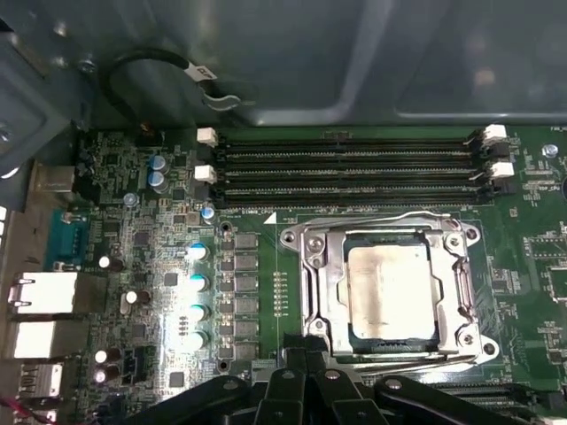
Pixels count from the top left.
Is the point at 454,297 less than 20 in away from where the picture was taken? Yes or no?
Yes.
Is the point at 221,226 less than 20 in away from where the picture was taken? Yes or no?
Yes.
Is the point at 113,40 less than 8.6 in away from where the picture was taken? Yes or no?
Yes.
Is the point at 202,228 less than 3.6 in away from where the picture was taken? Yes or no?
No.
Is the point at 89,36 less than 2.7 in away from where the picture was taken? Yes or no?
No.
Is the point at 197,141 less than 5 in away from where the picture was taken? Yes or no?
No.
